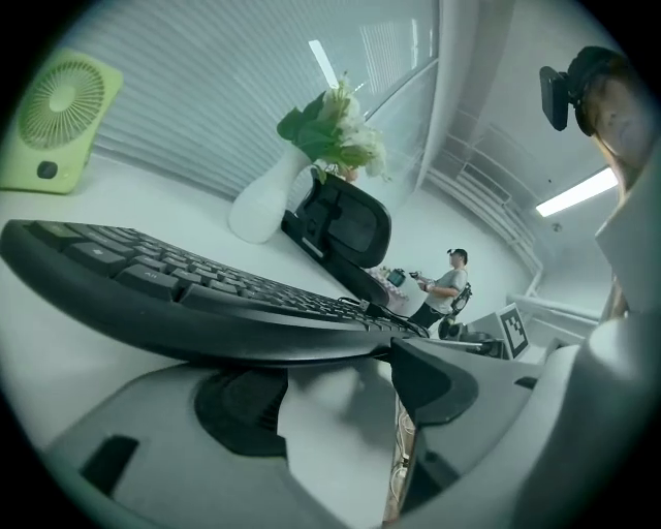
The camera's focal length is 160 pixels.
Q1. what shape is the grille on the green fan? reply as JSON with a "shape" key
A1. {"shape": "round"}

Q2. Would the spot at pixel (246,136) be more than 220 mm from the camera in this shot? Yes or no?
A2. yes

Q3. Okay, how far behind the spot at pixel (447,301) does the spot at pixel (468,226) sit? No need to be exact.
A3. approx. 324 mm

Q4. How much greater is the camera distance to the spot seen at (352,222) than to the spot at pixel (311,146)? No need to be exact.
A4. approx. 151 mm

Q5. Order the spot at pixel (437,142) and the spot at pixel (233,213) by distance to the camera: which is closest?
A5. the spot at pixel (233,213)

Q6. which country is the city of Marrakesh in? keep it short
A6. Morocco, in North Africa

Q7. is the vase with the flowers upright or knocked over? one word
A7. upright

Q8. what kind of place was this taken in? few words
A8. an indoor office or lab

